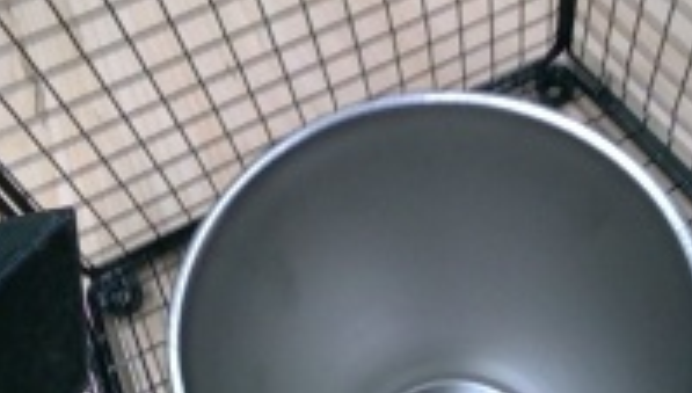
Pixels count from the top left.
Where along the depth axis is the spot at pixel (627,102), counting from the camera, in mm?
The depth is 280mm.
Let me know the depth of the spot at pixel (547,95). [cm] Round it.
It's roughly 29cm from the lens.
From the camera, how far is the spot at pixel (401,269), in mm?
It's 178mm away.
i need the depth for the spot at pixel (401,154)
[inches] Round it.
It's about 6in away.
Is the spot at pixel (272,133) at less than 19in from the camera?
yes
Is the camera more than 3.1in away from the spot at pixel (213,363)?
yes
